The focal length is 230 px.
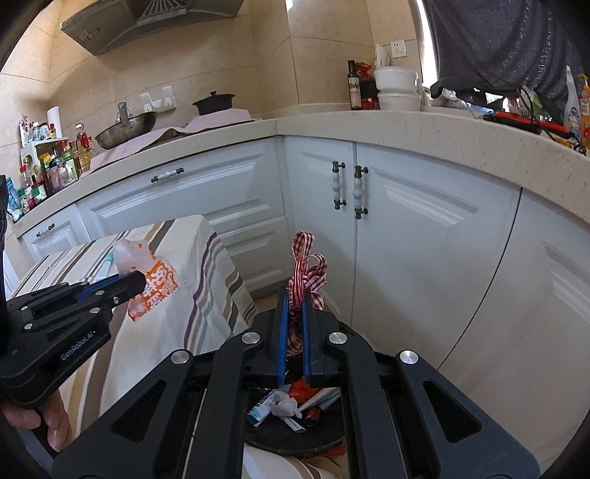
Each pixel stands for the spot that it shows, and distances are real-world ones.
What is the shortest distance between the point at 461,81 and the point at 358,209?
2.113 ft

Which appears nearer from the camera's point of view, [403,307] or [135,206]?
[403,307]

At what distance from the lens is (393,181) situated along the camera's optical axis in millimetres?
378

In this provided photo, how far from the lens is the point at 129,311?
0.473 ft

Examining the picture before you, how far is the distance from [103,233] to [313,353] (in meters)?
0.90

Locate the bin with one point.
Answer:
[295, 448]

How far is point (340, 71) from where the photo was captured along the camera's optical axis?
0.78m

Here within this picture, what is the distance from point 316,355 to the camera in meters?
0.07

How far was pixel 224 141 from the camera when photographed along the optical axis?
26.46 inches

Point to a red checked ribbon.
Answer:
(308, 269)

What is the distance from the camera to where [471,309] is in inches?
10.84

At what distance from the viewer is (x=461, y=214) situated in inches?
10.47

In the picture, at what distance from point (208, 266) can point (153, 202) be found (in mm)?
423

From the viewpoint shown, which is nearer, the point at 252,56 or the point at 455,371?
the point at 455,371

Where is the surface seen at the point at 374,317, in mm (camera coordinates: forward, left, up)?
(573, -216, -217)

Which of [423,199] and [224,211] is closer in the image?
[423,199]

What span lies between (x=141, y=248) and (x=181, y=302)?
14.6 centimetres

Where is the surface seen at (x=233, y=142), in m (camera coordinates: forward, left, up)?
(0.687, 0.206, 0.315)

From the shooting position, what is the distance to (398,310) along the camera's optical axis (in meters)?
0.47
